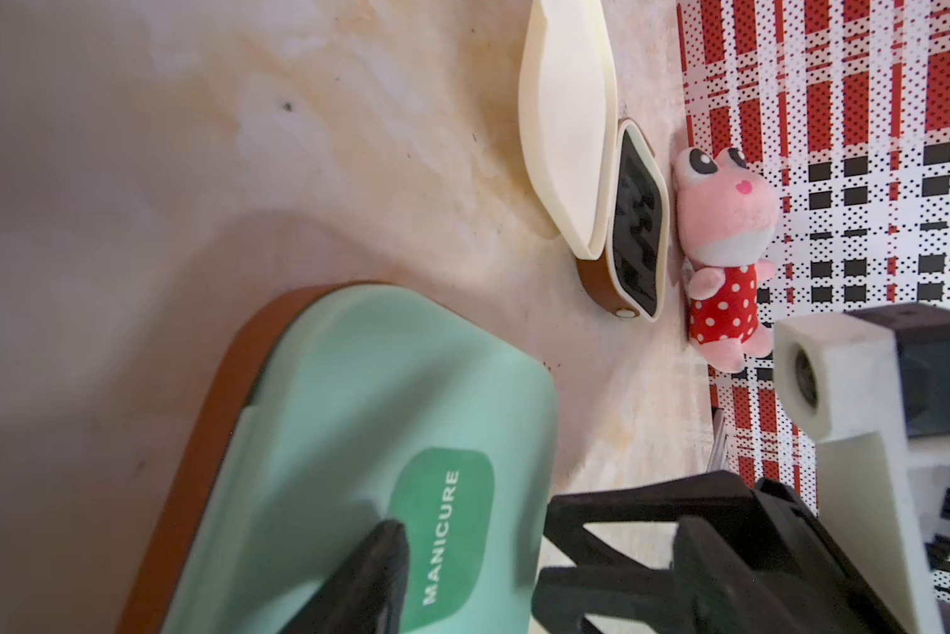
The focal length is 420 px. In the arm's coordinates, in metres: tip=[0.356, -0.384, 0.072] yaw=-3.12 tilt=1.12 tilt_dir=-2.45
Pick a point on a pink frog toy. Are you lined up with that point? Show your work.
Pink frog toy: pixel (727, 206)
Where the gripper would land if lowered vertically: (437, 517)
Gap right in the image ~ 0.312 m
Gap up in the image ~ 0.165 m
Image right, in the arm's axes = (cos(yaw), sin(yaw)) = (cos(-3.12), sin(-3.12)) = (-1.000, -0.022)
Image up, in the arm's axes = (-sin(yaw), cos(yaw)) = (0.022, -1.000)
Move = gap right * image right + gap up * image up = 0.312 * (-1.000, -0.022) + 0.165 * (0.022, -1.000) = (-0.308, -0.172) m
New position = tip + move = (0.356, -0.384) + (-0.308, -0.172) = (0.048, -0.556) m
Length of the move = sqrt((-0.308)**2 + (-0.172)**2) = 0.353 m
Lined up (within 0.02 m)? 0.353 >= 0.02, so no
